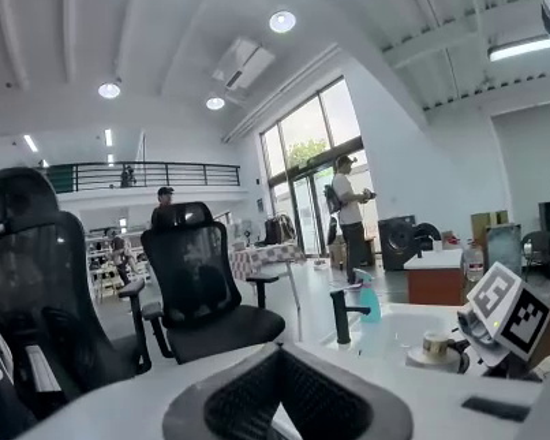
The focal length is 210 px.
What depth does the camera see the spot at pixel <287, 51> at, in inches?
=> 173.9 in.
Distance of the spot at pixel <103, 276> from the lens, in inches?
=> 175.0 in.
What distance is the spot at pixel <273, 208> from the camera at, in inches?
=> 257.3 in.
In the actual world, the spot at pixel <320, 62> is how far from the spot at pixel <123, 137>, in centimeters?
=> 629.5 cm.
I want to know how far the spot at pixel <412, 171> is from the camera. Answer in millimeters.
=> 3462 mm.
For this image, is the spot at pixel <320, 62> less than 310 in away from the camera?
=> Yes.
